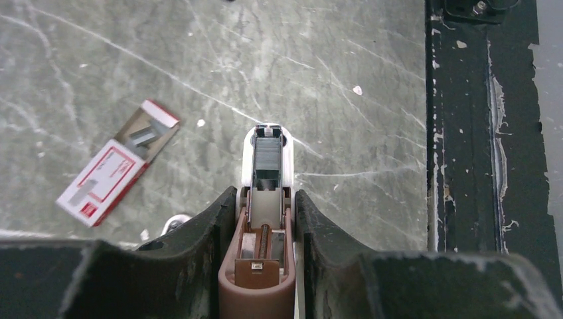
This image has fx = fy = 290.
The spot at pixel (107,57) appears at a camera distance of 282 mm.
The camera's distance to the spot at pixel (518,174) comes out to 279 mm.
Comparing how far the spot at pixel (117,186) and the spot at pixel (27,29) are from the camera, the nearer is the spot at pixel (117,186).
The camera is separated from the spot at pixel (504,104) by 295 mm.
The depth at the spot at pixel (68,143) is 261 mm.
